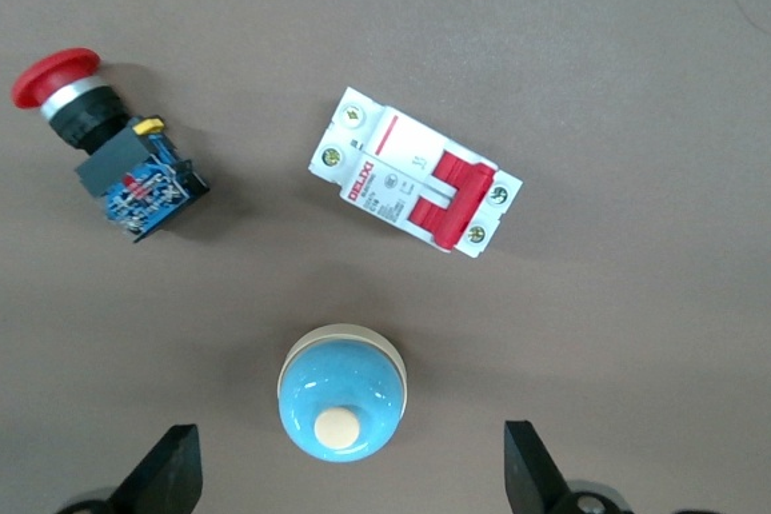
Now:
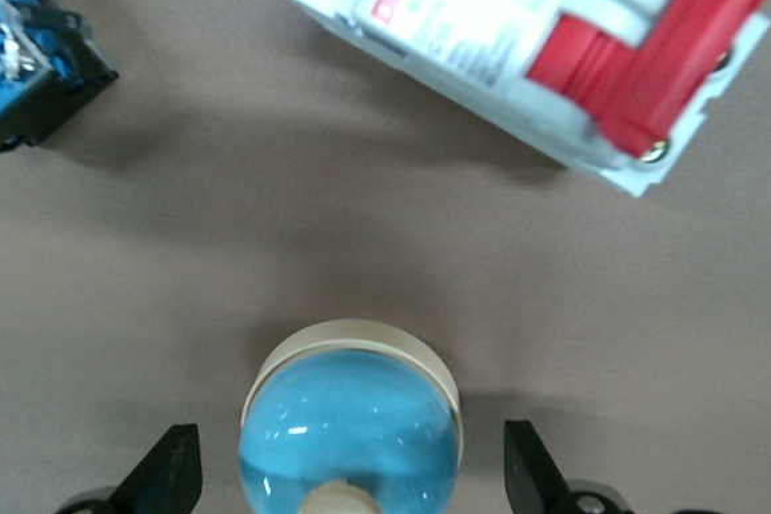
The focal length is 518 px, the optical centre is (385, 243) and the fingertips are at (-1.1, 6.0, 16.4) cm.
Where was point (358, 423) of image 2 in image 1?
[346, 378]
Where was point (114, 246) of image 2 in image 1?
[203, 282]
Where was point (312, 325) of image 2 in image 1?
[320, 325]
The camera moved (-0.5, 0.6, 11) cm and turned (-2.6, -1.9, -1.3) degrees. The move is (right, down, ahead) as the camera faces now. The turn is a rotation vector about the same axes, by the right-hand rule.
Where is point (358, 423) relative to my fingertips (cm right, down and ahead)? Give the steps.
Same point in image 1: (346, 378)
Lens distortion: small
With the camera's turn undone = (346, 378) rotated by (2.6, 1.9, 1.3) degrees = (361, 352)
Parallax in y = 352 - 423 = -71 px
Pixels from centre = 352 - 243 = 109 px
Depth = (focal length × move down - pixels from centre × move ahead) / parallax = (518 × 0.6 - 109 × 11) / (-71) = (310.8 - 1199) / (-71) = -888.2 / (-71) = 12.5 cm
Right of the camera = (x - centre x) × depth / focal length = (358 - 385) × 12.5 / 518 = -0.7 cm
Down from the camera = (y - centre y) × depth / focal length = (423 - 243) × 12.5 / 518 = 4.3 cm
Offset = (right, down, depth) - fingertips = (-0.7, 4.3, 12.5) - (-1.1, 6.0, 16.4) = (0.4, -1.7, -3.9) cm
Between the fingers? no
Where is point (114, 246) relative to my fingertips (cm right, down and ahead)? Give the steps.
Same point in image 1: (203, 282)
Lens distortion: small
With the camera's turn undone = (203, 282) rotated by (2.6, 1.9, 1.3) degrees = (222, 254)
Parallax in x = 222 - 114 = 108 px
Pixels from centre = 222 - 385 = -163 px
Depth = (focal length × move right - pixels from centre × move ahead) / parallax = (518 × (-0.5) - (-163) × 11) / 108 = (-259 - (-1793)) / 108 = 1534 / 108 = 14.2 cm
Right of the camera = (x - centre x) × depth / focal length = (114 - 385) × 14.2 / 518 = -7.4 cm
Down from the camera = (y - centre y) × depth / focal length = (246 - 243) × 14.2 / 518 = 0.1 cm
Offset = (right, down, depth) - fingertips = (-7.4, 0.1, 14.2) - (-1.1, 6.0, 16.4) = (-6.3, -5.9, -2.2) cm
Between the fingers? no
